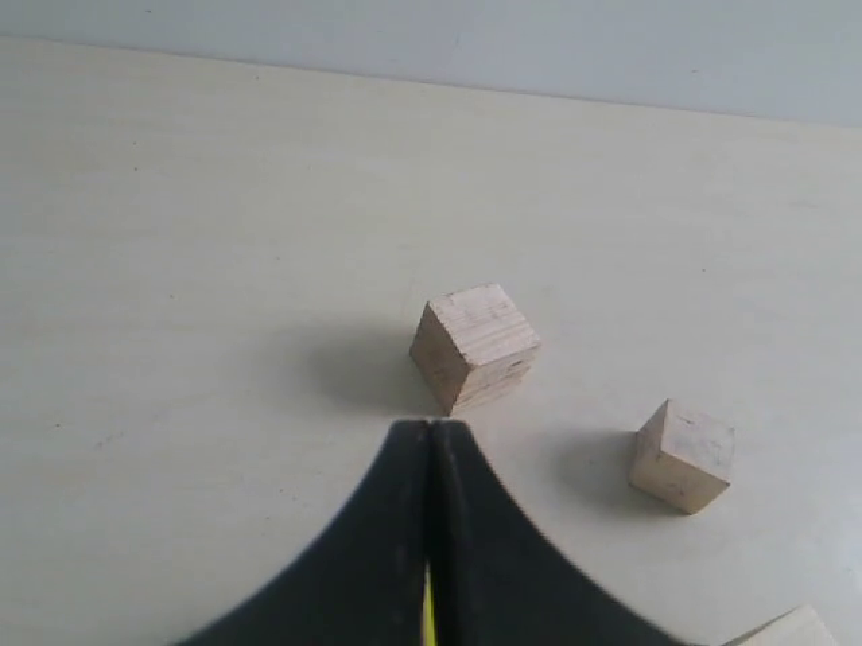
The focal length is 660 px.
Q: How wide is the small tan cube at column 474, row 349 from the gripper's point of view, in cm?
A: It's about 6.6 cm across.
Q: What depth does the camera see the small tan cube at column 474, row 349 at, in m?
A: Looks like 0.354 m.
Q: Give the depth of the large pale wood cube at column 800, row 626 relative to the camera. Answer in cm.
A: The depth is 26.1 cm.
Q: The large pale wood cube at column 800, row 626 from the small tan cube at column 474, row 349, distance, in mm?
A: They're about 182 mm apart.
